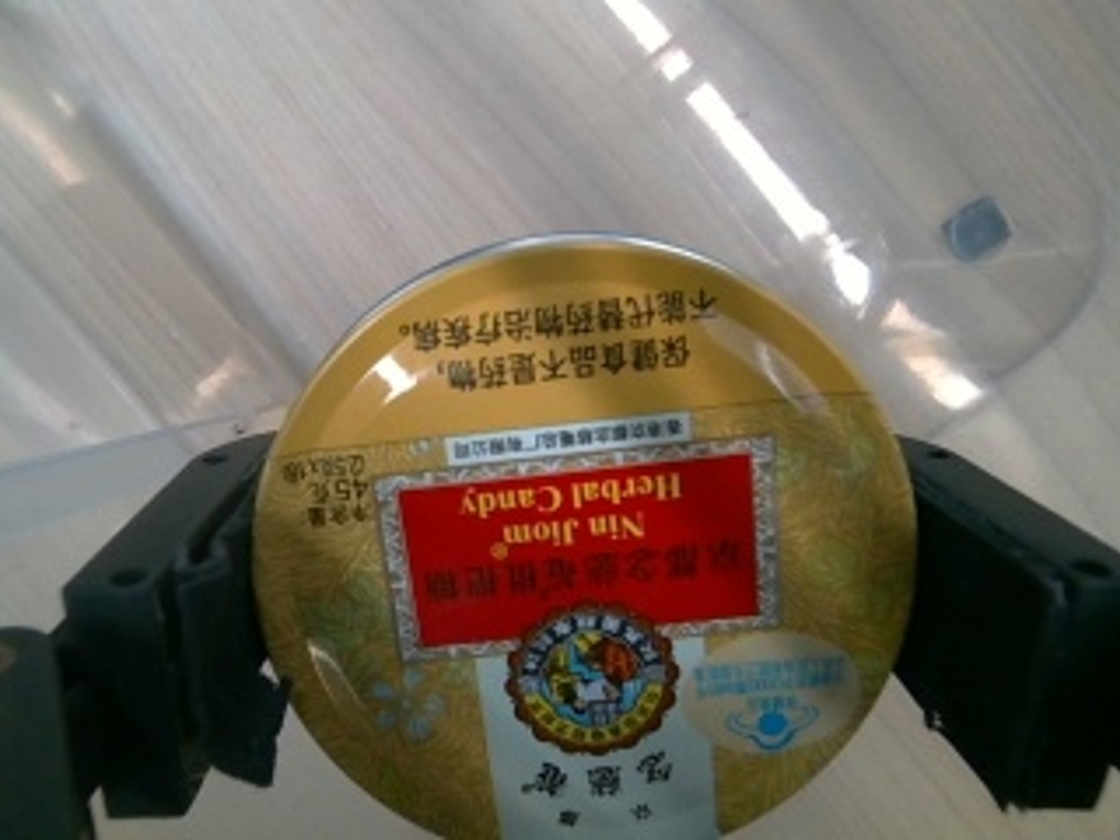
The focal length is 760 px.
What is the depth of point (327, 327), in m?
0.150
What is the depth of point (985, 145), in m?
0.148
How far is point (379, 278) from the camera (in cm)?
14.9
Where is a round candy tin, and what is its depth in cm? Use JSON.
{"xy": [586, 533], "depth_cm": 7.2}
